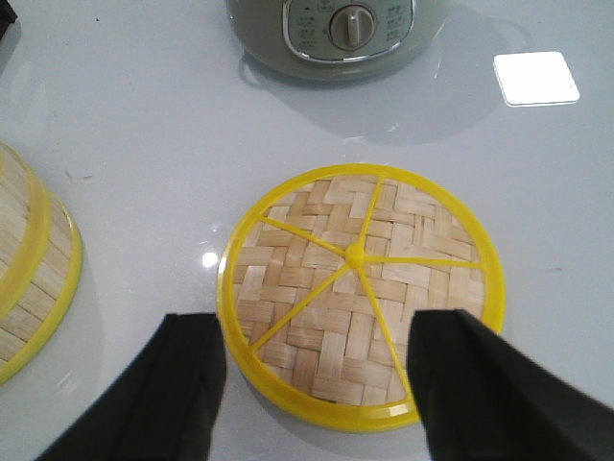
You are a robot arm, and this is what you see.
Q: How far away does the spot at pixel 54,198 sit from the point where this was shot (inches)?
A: 16.3 in.
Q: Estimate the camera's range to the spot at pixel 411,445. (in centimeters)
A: 32.0 cm.
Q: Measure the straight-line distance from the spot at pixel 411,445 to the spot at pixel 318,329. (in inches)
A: 3.8 in.
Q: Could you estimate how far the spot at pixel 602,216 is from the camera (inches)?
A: 15.9 in.
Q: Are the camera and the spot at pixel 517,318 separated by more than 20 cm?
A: Yes.
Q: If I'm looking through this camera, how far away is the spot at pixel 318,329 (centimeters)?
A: 33.3 cm.
